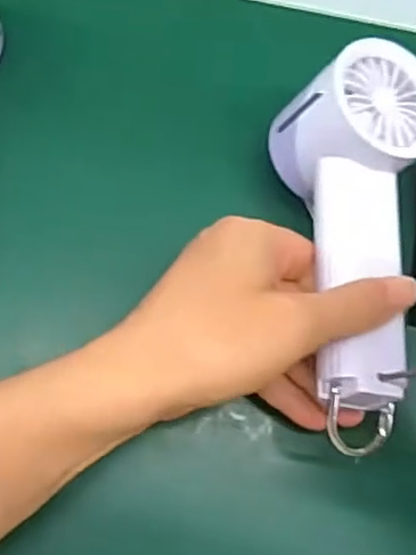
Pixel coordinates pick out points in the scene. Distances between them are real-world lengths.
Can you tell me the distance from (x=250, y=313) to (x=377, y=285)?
2.54 inches

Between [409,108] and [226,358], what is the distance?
167 millimetres

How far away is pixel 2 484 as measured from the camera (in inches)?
10.29

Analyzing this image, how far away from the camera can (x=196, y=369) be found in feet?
0.853

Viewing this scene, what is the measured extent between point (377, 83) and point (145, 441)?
220 mm

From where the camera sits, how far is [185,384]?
261mm

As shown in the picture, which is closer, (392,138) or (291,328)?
(291,328)

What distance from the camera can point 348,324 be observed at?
10.87 inches

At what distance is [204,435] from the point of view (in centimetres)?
36.8

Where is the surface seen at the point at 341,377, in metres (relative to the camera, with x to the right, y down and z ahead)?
(0.059, 0.045, 0.297)

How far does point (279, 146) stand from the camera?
14.13 inches

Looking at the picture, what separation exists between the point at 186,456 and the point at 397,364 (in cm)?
13.1

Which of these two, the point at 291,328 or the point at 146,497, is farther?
the point at 146,497

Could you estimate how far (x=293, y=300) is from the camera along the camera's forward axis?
26.5 centimetres

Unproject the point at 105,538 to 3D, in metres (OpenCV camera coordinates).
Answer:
(-0.056, 0.143, 0.345)

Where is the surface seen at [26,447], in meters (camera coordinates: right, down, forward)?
(-0.074, 0.070, 0.257)

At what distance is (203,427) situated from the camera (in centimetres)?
36.8

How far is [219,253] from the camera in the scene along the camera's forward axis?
28.5 centimetres

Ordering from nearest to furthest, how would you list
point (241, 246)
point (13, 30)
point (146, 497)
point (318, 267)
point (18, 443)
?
point (18, 443) → point (241, 246) → point (318, 267) → point (146, 497) → point (13, 30)

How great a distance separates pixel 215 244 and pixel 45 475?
12.5 cm

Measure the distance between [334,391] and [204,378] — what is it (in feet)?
0.228

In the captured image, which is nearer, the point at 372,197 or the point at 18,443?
the point at 18,443

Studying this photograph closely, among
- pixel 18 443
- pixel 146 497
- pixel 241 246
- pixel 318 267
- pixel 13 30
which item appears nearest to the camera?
pixel 18 443
